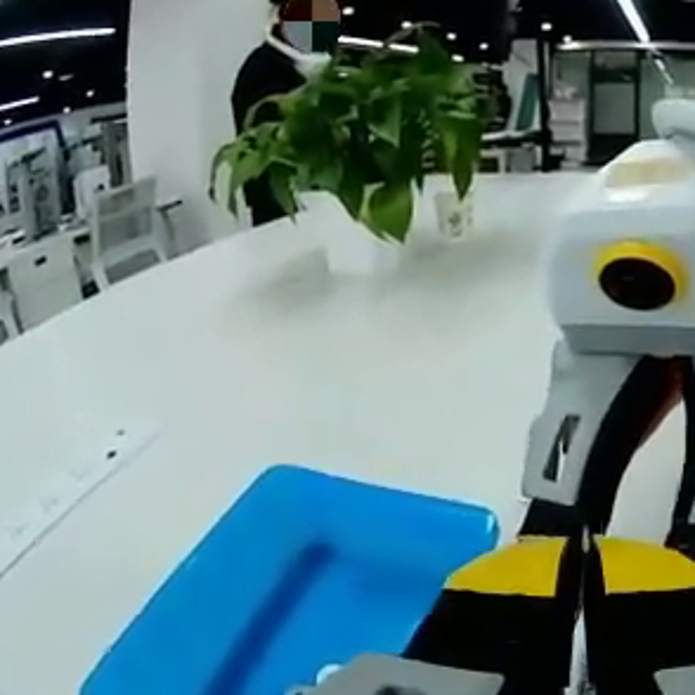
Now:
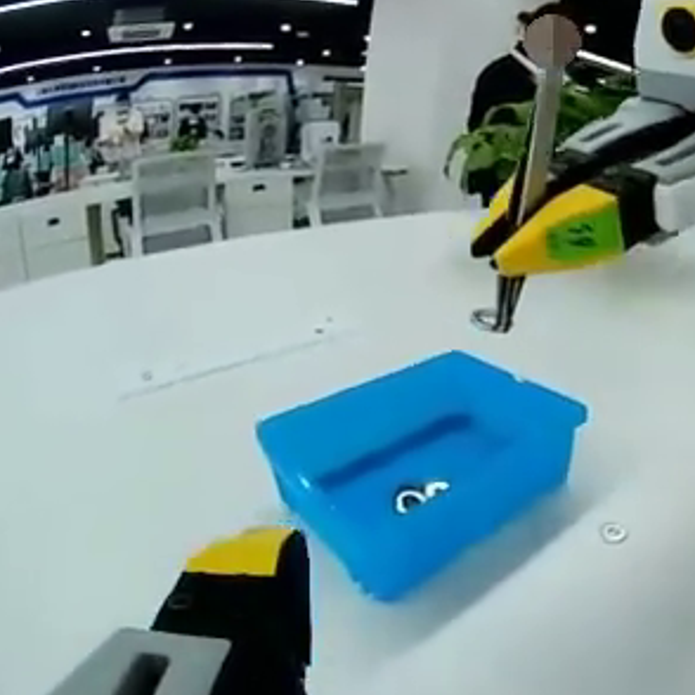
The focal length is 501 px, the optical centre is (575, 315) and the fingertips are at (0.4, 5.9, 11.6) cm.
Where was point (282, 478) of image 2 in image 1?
out of view
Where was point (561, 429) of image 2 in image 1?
[457, 540]
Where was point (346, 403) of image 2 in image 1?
[169, 605]
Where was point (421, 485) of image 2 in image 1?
[309, 679]
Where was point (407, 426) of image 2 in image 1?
[252, 593]
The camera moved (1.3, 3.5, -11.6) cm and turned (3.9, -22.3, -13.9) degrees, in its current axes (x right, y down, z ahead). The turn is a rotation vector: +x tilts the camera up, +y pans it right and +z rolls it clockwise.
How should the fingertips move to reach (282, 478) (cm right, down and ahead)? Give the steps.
Same point in image 1: out of view, so can't triangulate
Estimated depth ≈ 21.8 cm
Right of the camera ≈ -15.2 cm
Down from the camera ≈ 8.5 cm
From the fingertips = (right, down, depth) − fingertips = (-15.2, 8.5, 21.8) − (0.4, 5.9, 11.6) = (-15.6, 2.6, 10.2) cm
Is that point where the fingertips would close? no
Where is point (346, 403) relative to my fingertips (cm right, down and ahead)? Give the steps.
Same point in image 1: (169, 605)
Lens distortion: too large to triangulate
Estimated depth ≈ 28.5 cm
Right of the camera ≈ -14.2 cm
Down from the camera ≈ 5.4 cm
From the fingertips = (right, down, depth) − fingertips = (-14.2, 5.4, 28.5) − (0.4, 5.9, 11.6) = (-14.6, -0.5, 16.9) cm
Is that point where the fingertips would close? no
